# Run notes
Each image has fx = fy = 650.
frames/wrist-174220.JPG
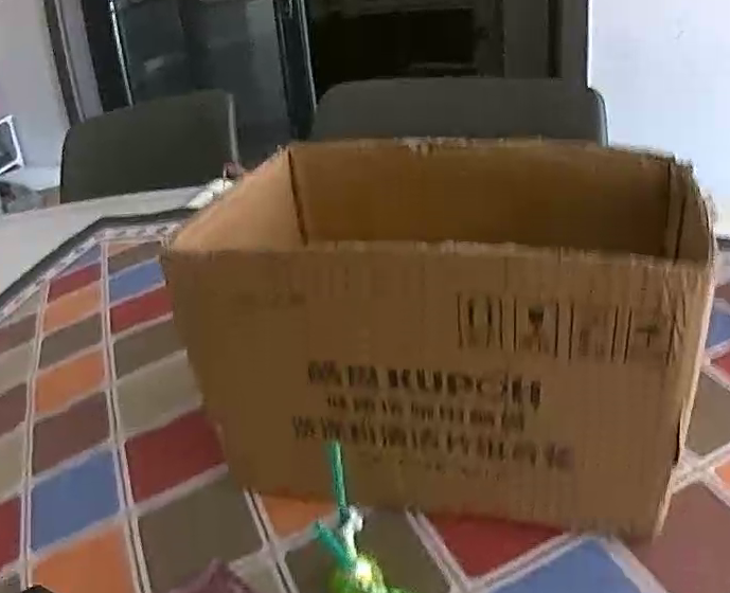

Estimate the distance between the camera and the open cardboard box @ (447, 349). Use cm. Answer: 25.5
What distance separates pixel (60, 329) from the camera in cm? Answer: 59.4
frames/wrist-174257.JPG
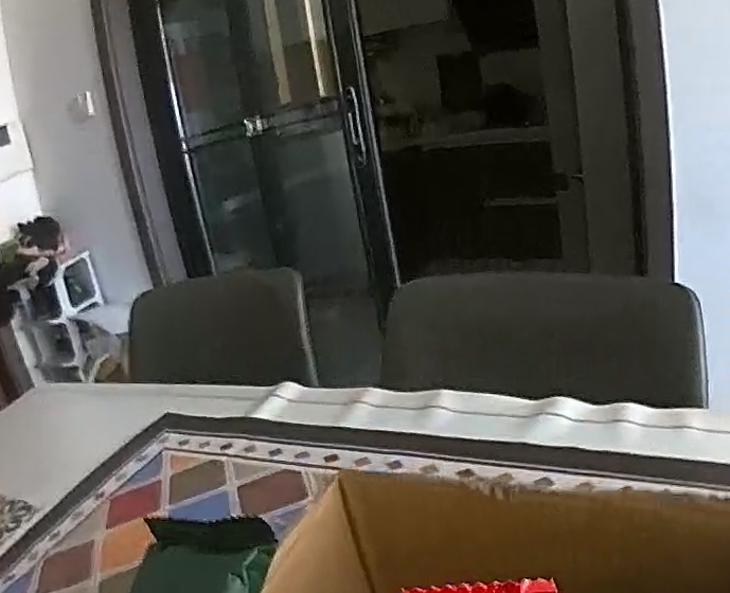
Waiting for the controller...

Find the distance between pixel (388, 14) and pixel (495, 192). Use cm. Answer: 122.3
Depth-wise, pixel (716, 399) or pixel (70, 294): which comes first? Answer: pixel (716, 399)
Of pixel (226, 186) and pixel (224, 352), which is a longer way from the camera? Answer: pixel (226, 186)
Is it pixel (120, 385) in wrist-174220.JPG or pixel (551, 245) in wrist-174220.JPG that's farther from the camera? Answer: pixel (120, 385) in wrist-174220.JPG
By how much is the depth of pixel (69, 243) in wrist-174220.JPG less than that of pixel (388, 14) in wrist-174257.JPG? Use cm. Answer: 267.7
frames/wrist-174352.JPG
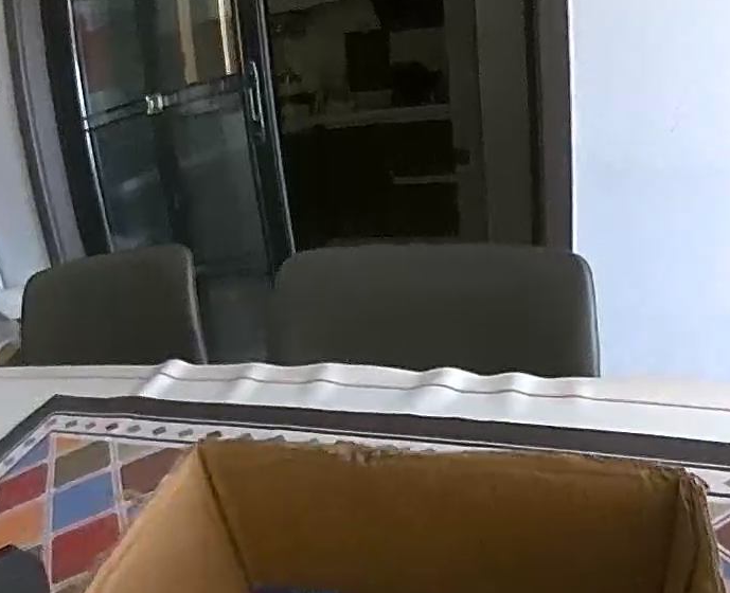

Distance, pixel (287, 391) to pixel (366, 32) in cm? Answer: 317.5
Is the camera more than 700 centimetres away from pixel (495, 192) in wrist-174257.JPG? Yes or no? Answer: no
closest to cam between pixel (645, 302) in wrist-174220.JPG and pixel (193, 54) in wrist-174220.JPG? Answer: pixel (645, 302) in wrist-174220.JPG
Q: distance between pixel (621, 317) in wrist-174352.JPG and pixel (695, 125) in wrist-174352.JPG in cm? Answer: 44.5
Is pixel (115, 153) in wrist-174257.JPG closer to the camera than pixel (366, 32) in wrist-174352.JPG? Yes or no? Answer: yes
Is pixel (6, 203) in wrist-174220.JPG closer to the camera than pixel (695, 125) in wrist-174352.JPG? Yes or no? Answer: no
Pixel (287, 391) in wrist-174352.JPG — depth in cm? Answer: 67.2
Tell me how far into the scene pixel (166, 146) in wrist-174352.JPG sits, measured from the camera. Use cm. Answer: 176.6
